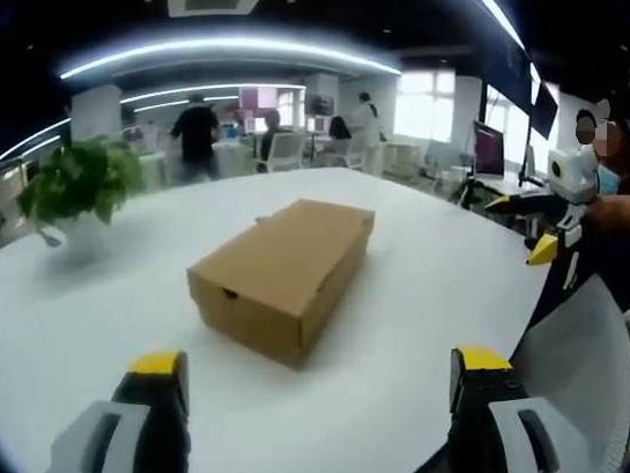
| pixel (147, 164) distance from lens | 2.38 meters |
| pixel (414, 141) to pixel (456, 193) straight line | 3.03 meters |
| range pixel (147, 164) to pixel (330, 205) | 2.94 meters |
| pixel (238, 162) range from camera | 2.96 meters |
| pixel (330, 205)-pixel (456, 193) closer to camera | Pixel (330, 205) |
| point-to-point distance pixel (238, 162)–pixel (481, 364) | 3.24 meters |
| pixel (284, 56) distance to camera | 4.20 meters |
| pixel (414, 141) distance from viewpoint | 4.78 meters |
